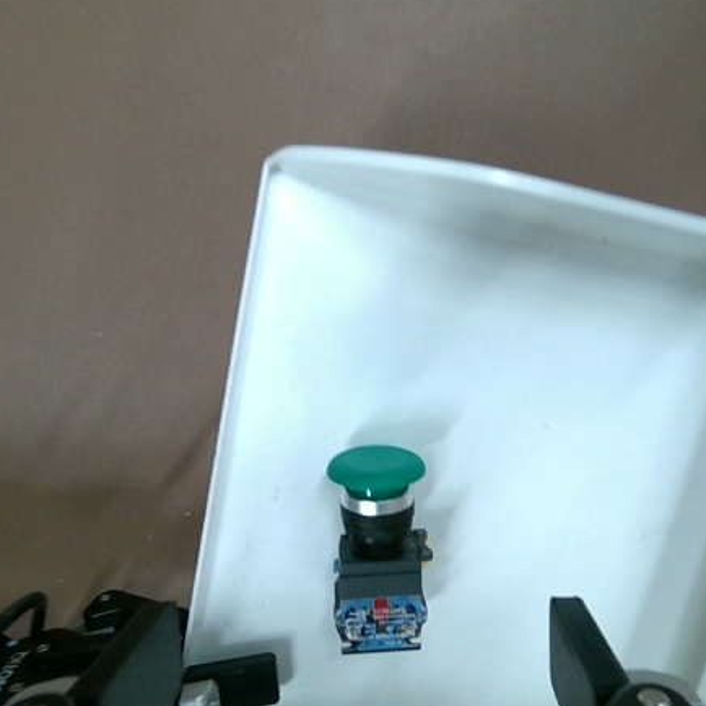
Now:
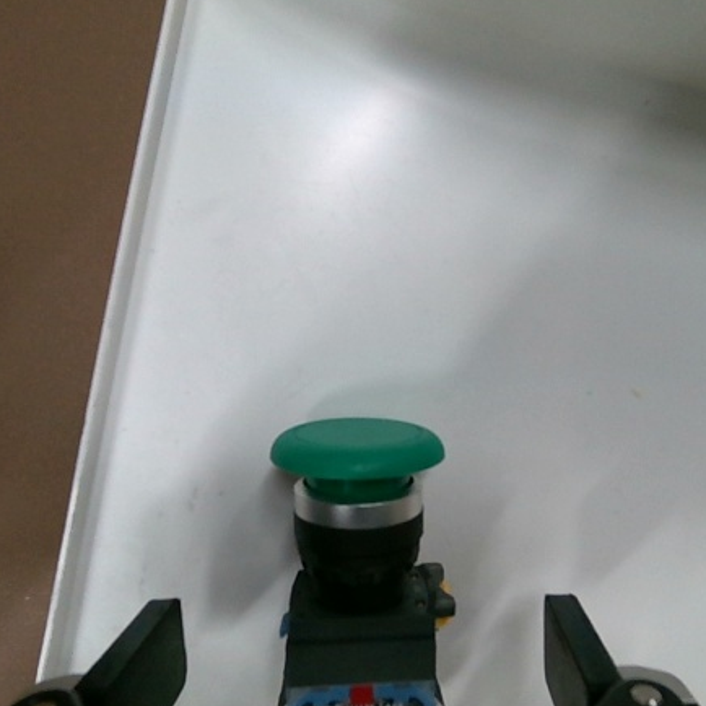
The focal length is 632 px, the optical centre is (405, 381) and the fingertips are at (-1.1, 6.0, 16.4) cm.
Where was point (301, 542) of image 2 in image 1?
[344, 520]
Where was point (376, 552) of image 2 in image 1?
[387, 526]
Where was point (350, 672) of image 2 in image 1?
[374, 591]
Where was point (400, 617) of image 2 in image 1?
[402, 561]
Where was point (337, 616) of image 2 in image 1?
[365, 561]
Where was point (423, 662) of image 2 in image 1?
[415, 586]
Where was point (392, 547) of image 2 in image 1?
[396, 523]
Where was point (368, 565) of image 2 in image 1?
[383, 533]
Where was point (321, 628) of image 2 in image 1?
[357, 568]
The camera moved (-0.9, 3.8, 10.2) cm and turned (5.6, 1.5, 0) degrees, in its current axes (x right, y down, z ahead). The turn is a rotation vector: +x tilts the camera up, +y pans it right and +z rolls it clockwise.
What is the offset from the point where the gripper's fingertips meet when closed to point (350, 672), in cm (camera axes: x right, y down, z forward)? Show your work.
In image 1: (374, 591)
Lens distortion: small, but the shift is too small to rely on once the turn is undone
Depth by eye ≈ 15.1 cm
Right of the camera = (x − centre x) × depth ÷ focal length = (350 − 405) × 15.1 ÷ 632 = -1.3 cm
Down from the camera = (y − centre y) × depth ÷ focal length = (672 − 381) × 15.1 ÷ 632 = 7.0 cm
From the fingertips = (right, down, depth) − fingertips = (-1.3, 7.0, 15.1) − (-1.1, 6.0, 16.4) = (-0.2, 1.0, -1.3) cm
If I closed now, would that point be between the fingertips? yes
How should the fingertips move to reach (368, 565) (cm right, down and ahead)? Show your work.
In image 1: (383, 533)
Lens distortion: too large to triangulate
Depth by eye ≈ 16.3 cm
Right of the camera = (x − centre x) × depth ÷ focal length = (368 − 405) × 16.3 ÷ 632 = -1.0 cm
Down from the camera = (y − centre y) × depth ÷ focal length = (565 − 381) × 16.3 ÷ 632 = 4.7 cm
From the fingertips = (right, down, depth) − fingertips = (-1.0, 4.7, 16.3) − (-1.1, 6.0, 16.4) = (0.1, -1.3, -0.1) cm
If I closed now, would that point be between the fingertips? maybe
